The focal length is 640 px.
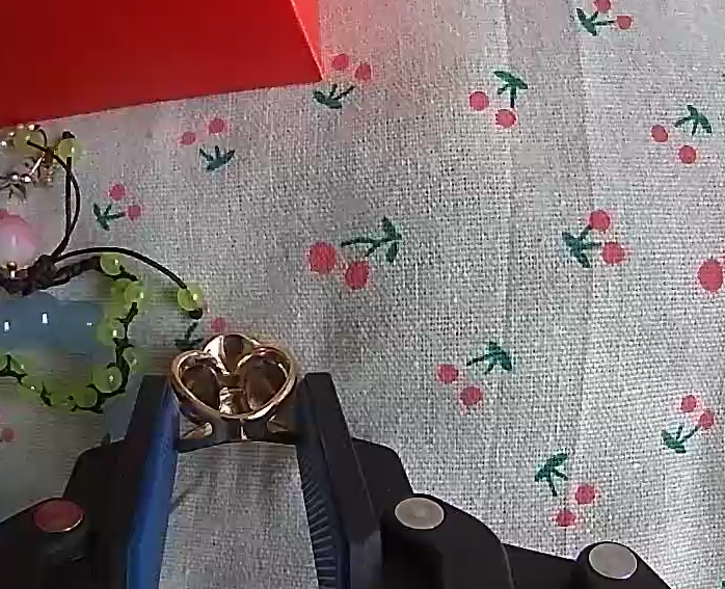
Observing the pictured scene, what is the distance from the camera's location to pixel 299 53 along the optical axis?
11.7 centimetres

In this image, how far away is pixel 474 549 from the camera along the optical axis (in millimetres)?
76

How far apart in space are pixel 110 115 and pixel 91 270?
36mm

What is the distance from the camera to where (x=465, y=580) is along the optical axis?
0.07 meters

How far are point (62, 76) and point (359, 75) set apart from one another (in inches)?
2.44

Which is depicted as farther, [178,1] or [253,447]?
[253,447]

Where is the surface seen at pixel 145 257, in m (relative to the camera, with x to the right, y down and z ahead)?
(-0.046, -0.008, 0.131)

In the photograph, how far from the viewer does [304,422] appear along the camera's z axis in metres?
0.11

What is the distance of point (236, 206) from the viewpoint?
129 millimetres

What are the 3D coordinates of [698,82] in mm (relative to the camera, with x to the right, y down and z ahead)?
(74, -42, 119)

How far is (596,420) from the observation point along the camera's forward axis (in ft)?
0.38

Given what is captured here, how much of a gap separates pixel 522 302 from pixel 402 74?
0.170ft

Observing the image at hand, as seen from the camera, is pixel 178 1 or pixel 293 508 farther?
pixel 293 508

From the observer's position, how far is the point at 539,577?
0.08 m

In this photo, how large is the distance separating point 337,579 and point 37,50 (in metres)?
0.10

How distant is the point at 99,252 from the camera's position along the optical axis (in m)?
0.13

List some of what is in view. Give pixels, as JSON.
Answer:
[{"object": "gold ring", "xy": [233, 379]}]
